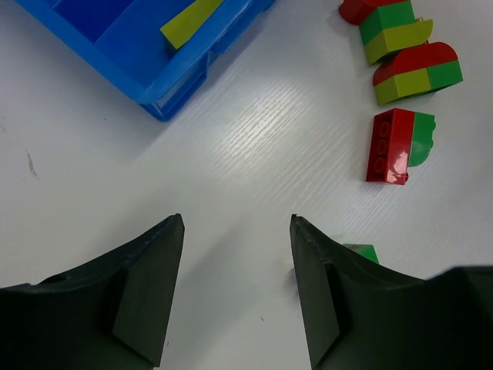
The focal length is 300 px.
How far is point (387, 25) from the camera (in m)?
0.25
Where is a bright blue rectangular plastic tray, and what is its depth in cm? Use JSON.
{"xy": [115, 34], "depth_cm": 25.0}
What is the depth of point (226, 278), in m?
0.27
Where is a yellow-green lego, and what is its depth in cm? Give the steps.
Location: (394, 38)
Edges: (394, 27), (403, 49)
Size in pixels = sqrt((403 - 394)**2 + (49 - 27)**2) = 24 px
Physical size ~ 2.0 cm
Depth = focal length * physical size / size in pixels = 300 * 2.0 / 24 = 25.0 cm
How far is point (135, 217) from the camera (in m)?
0.26
